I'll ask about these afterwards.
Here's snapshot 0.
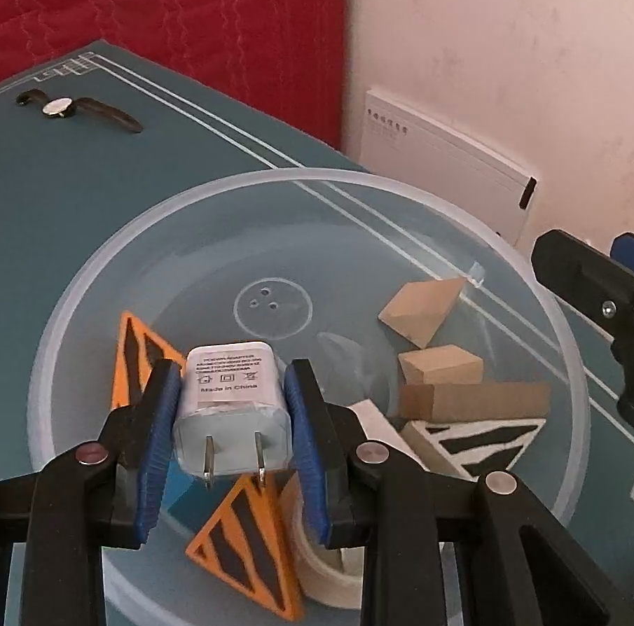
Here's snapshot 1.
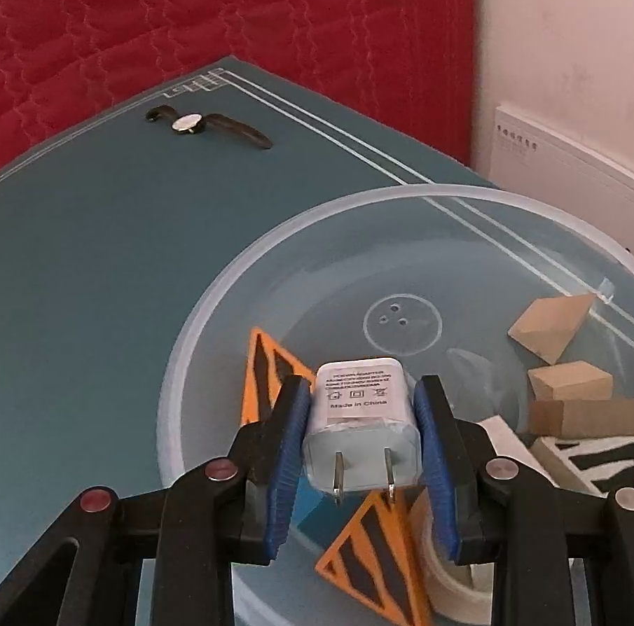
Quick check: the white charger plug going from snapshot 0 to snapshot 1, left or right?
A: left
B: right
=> B
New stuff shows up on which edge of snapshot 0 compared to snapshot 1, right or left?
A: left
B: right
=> B
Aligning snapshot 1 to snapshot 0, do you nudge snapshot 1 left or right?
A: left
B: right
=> A
